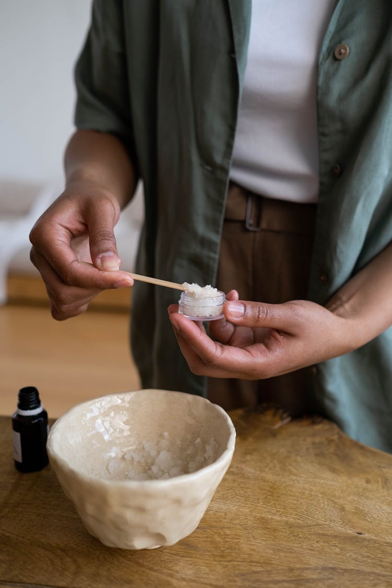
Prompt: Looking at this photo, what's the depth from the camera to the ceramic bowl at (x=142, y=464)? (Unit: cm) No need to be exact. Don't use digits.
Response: seventy centimetres

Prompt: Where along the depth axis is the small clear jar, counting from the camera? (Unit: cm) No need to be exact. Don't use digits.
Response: seventy-three centimetres

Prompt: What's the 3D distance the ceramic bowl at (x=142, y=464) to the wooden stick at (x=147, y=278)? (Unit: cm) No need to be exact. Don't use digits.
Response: sixteen centimetres

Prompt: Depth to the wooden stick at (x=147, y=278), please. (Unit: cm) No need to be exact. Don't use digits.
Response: seventy centimetres

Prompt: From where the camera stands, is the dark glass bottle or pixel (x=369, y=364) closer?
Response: the dark glass bottle

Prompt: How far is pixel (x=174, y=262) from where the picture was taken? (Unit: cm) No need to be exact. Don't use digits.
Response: eighty-seven centimetres

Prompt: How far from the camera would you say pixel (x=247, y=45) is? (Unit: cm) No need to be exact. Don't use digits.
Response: seventy-nine centimetres

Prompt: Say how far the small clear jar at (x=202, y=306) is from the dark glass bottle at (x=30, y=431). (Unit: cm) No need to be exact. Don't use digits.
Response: nineteen centimetres

